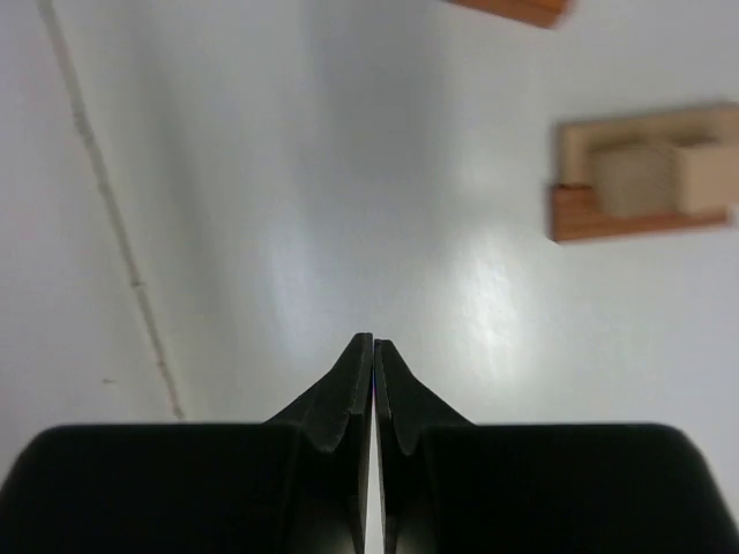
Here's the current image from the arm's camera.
How far does pixel (368, 172) lie from the point of view of this shot in cm? 26.0
Tell me the distance from the camera to the started wood block tower at (641, 173). In cm, please. 20.4
Of pixel (275, 207) and pixel (588, 64), which is a longer way from the camera? pixel (275, 207)
For this image, determine the depth of pixel (462, 185). In cm, please. 25.6
Find the real distance, not the image one, between pixel (368, 172) and the started wood block tower at (641, 173). In cm, please. 13.7
need distance pixel (589, 143) to pixel (166, 89)
In cm, please. 23.5
